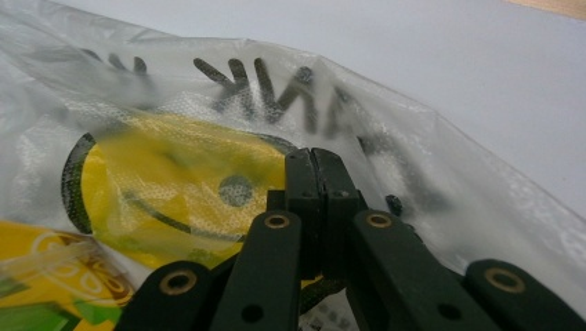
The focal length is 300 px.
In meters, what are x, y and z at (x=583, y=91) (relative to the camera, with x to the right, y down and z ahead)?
(0.117, -0.030, 0.120)

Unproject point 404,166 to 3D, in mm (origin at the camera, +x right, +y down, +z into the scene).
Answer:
(42, 0, 113)

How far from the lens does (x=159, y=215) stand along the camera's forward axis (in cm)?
10.5

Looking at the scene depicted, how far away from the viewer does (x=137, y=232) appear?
0.338 ft

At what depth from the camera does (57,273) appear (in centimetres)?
9.5

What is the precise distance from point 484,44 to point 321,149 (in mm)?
93

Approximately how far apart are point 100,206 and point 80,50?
12.1 centimetres

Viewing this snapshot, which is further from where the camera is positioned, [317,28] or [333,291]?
[317,28]

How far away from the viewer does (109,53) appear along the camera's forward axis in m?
0.174

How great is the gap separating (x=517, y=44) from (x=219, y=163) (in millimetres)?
140

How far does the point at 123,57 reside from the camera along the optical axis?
171mm

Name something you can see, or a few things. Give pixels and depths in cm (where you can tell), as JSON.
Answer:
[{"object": "smiley", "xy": [173, 200], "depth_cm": 10.7}, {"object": "printed film", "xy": [277, 88]}]

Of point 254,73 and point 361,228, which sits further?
point 254,73

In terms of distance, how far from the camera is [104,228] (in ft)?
0.351

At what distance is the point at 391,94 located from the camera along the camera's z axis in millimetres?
120

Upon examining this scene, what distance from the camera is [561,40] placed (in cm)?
13.0

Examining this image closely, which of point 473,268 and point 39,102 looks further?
point 39,102

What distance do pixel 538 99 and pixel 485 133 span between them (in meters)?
0.027
